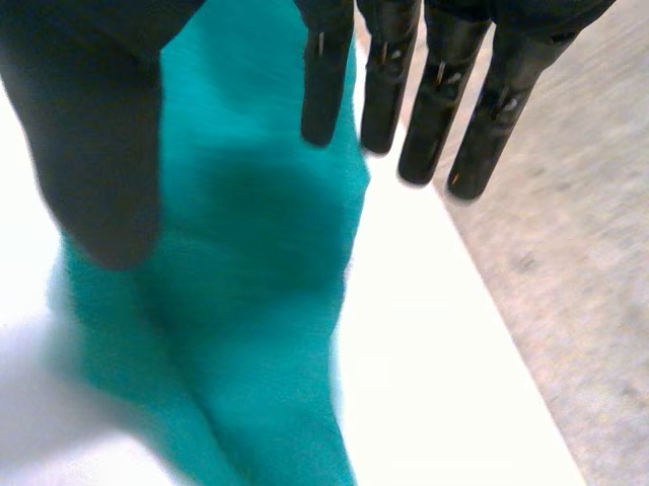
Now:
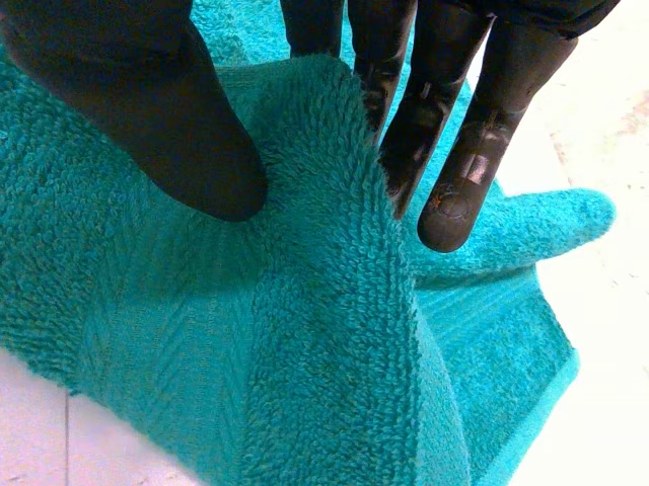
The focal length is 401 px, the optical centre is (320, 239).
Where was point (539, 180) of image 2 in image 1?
[423, 211]
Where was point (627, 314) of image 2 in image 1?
[496, 303]
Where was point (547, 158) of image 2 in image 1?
[427, 193]
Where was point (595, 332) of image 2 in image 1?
[475, 319]
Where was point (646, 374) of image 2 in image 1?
[513, 344]
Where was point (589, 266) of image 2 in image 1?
[466, 271]
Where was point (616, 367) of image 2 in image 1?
[492, 342]
